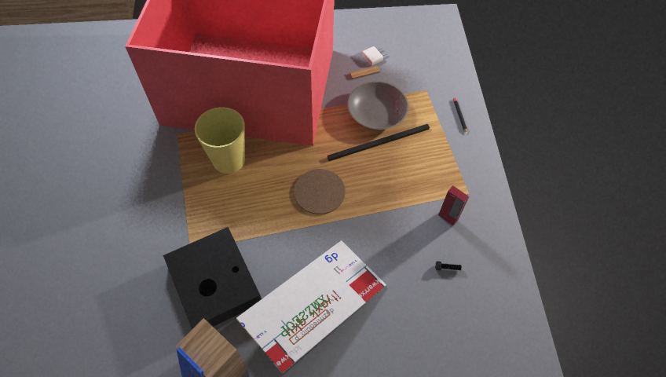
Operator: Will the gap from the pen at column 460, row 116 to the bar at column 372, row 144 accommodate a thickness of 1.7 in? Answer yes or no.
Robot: Yes
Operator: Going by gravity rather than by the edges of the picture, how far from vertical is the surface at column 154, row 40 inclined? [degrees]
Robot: 0
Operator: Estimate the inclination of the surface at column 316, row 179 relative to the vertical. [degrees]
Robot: 90
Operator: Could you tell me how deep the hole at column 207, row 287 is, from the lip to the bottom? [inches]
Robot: 1.4
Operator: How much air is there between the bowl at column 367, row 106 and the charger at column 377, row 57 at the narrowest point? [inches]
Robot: 2.5
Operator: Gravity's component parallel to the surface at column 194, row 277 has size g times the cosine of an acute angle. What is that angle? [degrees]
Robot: 90
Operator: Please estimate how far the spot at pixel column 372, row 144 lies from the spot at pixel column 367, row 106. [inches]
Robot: 3.8
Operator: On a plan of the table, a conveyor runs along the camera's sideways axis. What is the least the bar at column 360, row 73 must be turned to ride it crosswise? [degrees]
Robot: 69
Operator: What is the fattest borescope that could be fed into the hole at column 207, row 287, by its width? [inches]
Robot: 1.2
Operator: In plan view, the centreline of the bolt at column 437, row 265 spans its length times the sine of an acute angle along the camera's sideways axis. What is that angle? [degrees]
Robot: 87
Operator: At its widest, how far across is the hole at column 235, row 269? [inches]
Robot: 0.5
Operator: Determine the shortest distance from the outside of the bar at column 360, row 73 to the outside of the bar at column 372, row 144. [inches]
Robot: 6.4
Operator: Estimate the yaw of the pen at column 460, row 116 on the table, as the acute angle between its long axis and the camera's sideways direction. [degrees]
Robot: 81
